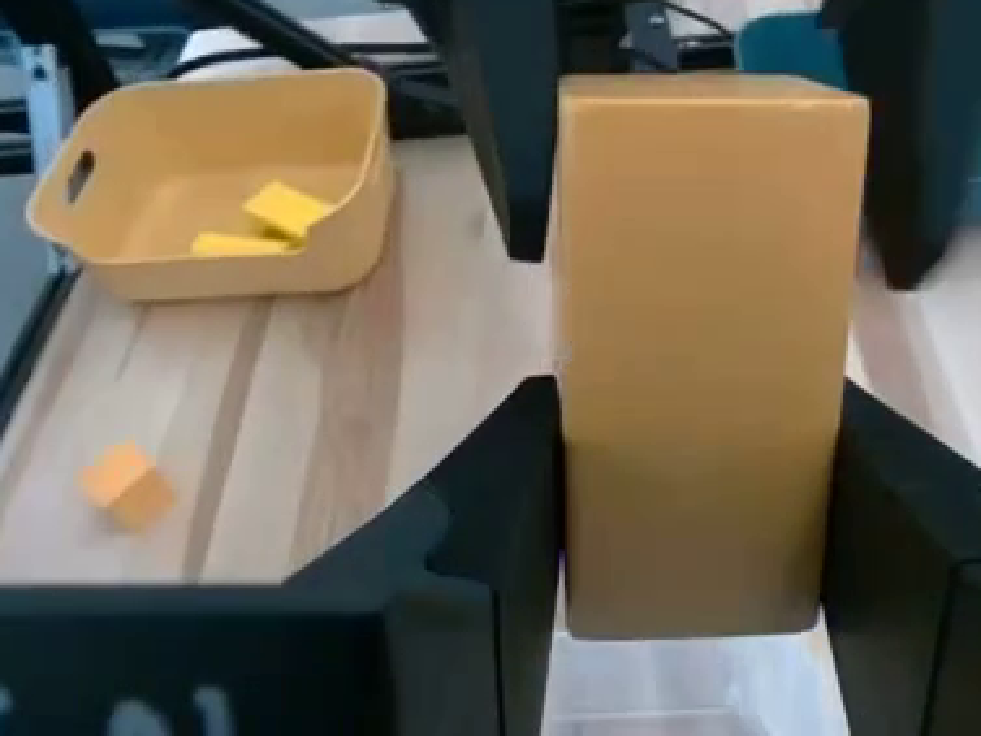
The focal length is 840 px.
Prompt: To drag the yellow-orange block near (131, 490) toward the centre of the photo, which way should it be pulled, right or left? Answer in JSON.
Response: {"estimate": "right"}

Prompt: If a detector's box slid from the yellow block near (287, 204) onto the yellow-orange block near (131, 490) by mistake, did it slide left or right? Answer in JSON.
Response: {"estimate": "left"}

